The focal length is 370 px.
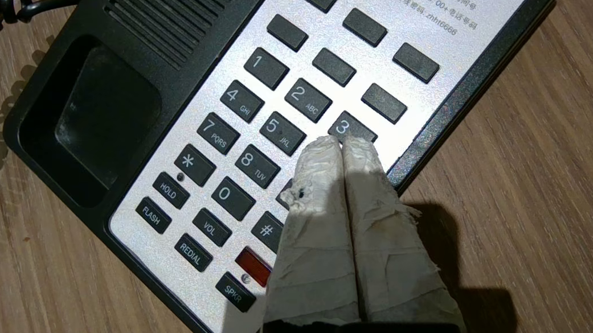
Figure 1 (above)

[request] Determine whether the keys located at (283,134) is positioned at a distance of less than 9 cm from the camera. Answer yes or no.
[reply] No.
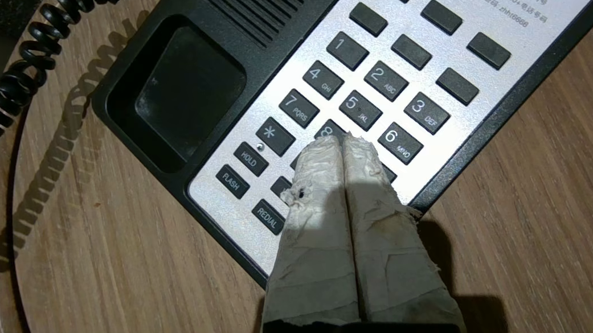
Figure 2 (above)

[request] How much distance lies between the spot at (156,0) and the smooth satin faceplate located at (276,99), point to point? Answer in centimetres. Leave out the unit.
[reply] 12.5
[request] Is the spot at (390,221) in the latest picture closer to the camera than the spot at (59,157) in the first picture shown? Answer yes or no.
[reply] Yes.
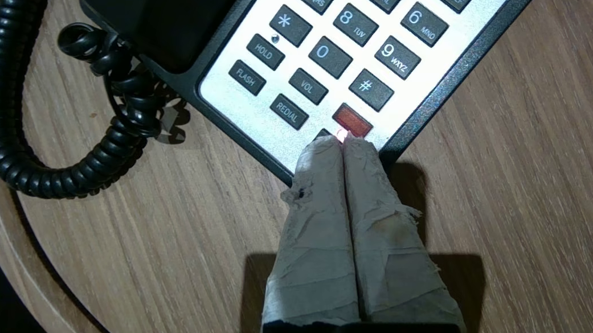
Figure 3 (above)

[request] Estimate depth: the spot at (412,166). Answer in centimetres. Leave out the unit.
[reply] 17.7
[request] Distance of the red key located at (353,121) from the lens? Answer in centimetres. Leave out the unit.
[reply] 14.3
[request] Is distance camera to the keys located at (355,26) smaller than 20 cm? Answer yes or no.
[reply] Yes.
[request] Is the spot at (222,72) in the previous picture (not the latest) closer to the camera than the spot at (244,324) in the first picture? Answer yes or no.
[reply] No.
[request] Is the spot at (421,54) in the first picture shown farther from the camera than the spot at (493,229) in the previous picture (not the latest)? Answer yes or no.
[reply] No.
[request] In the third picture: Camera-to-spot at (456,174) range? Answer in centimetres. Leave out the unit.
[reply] 17.4
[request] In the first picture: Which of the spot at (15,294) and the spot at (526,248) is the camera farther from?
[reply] spot at (15,294)
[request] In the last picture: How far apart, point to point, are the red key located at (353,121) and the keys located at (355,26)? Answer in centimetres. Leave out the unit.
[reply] 3.6
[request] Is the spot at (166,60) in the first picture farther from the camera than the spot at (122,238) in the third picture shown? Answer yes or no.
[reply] No.
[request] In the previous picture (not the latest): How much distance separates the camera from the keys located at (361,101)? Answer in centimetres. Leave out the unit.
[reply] 14.3
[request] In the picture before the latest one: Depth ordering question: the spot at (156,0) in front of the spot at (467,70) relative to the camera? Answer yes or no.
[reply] No.
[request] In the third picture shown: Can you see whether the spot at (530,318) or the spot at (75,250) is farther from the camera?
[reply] spot at (75,250)
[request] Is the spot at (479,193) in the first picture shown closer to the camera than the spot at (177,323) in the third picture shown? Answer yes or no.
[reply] Yes.
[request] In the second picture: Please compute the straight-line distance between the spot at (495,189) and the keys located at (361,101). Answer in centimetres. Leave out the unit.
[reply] 8.3
